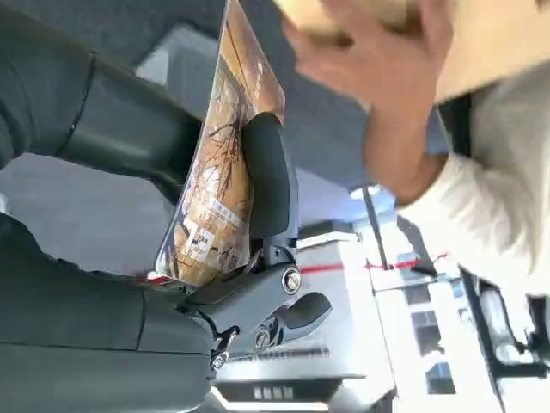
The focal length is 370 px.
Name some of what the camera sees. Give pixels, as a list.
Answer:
- card [219,171]

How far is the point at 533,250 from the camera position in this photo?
1.966ft

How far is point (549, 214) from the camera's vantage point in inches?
23.33

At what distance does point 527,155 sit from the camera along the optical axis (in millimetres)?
606

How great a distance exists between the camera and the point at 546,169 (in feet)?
1.925

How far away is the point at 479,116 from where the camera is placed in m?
0.684

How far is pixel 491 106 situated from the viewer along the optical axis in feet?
2.170

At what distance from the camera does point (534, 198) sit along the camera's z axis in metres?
0.597

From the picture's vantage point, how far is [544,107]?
0.595 metres
